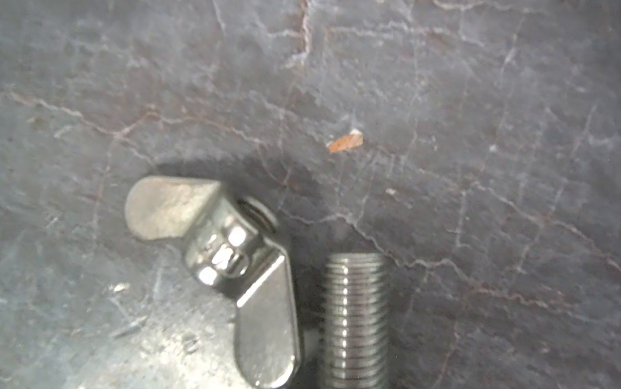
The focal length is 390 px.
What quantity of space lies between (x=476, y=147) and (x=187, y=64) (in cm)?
7.2

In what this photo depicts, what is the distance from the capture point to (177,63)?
10.0 cm

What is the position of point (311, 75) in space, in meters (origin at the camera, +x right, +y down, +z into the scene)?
(0.001, -0.027, 0.095)

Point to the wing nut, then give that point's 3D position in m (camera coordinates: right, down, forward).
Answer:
[227,258], at (-0.017, 0.013, 0.085)

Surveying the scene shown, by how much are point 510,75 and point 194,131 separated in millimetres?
77

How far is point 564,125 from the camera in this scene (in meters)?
0.087

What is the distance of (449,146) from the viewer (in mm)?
91

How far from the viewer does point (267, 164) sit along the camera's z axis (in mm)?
98

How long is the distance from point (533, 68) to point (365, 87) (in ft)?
0.129

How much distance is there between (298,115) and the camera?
9.6 cm

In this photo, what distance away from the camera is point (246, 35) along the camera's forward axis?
0.318 ft

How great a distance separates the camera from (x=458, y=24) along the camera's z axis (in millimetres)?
89

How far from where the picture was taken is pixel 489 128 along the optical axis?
0.089 metres

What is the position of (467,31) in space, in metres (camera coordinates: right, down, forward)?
(0.037, -0.036, 0.089)

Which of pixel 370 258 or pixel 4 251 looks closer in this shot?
pixel 370 258

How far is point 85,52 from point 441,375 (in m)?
0.115

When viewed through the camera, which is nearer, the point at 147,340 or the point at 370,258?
the point at 370,258

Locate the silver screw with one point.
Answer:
(357, 337)
